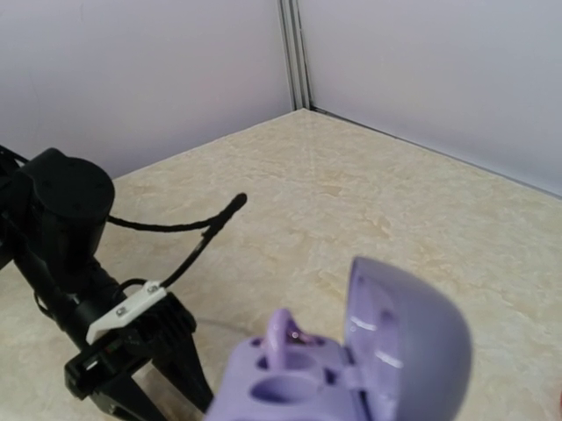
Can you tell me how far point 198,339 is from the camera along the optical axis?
425 mm

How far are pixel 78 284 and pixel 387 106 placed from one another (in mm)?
649

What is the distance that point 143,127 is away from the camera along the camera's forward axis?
840 mm

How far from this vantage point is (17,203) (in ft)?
0.97

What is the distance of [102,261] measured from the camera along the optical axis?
56.7 centimetres

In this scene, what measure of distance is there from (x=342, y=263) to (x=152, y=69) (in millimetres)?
547

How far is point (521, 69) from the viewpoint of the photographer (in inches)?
21.55

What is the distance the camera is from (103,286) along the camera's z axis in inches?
12.95

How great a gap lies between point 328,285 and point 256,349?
0.38 meters

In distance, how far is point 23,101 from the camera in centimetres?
69.8

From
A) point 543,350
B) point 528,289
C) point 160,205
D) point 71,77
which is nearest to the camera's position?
point 543,350

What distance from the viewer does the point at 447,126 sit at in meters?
0.70

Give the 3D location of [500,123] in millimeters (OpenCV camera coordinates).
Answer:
(329, -129, 610)

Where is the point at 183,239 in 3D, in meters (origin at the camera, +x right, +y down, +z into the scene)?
(-0.123, 0.037, 0.584)

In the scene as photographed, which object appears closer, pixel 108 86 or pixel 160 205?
pixel 160 205

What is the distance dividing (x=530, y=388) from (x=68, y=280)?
0.37m

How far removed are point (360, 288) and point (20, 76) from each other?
0.78m

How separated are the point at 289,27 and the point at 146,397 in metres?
0.82

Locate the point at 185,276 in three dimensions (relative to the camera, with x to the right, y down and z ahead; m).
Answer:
(-0.106, 0.077, 0.514)

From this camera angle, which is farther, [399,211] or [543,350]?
[399,211]

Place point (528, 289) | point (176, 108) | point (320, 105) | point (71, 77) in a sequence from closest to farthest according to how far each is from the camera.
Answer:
point (528, 289) → point (71, 77) → point (176, 108) → point (320, 105)

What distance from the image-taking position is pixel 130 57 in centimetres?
77.5
